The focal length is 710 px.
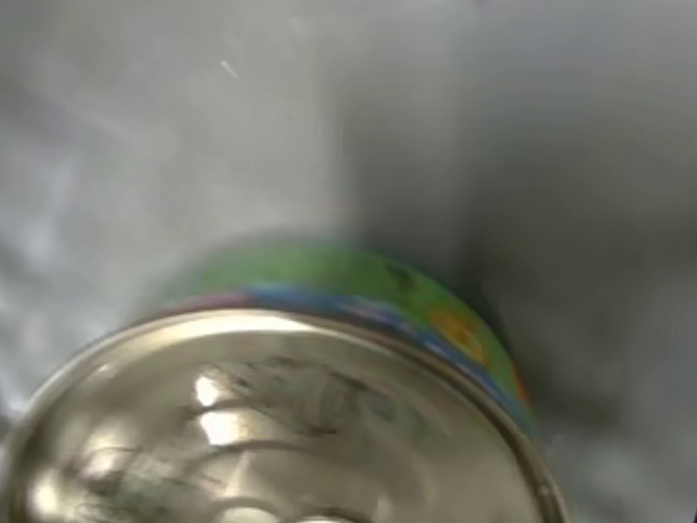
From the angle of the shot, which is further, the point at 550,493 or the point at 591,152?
the point at 591,152

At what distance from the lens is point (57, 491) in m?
0.085

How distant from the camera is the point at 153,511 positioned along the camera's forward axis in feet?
0.274

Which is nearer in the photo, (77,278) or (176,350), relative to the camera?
(176,350)

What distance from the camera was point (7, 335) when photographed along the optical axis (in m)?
0.114

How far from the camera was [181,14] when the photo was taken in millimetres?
97

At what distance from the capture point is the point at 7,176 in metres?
0.106

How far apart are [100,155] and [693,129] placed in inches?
3.35

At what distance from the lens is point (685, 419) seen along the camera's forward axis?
4.40 inches

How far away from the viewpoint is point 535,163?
10.1 centimetres

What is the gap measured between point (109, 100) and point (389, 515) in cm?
6.9

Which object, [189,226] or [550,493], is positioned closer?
[550,493]

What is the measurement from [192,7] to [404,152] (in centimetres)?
3.6

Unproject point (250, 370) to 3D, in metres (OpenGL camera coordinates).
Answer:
(-0.011, -0.012, -0.077)

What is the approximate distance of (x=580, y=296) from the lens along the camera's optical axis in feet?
0.350

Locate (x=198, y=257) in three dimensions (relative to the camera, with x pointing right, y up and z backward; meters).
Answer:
(-0.023, 0.001, -0.108)

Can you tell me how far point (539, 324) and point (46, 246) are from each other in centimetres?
7.7

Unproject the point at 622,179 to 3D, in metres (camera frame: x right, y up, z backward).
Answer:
(0.039, 0.012, -0.101)

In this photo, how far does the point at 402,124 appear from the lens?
3.96 inches

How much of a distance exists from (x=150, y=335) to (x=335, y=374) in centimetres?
2.1
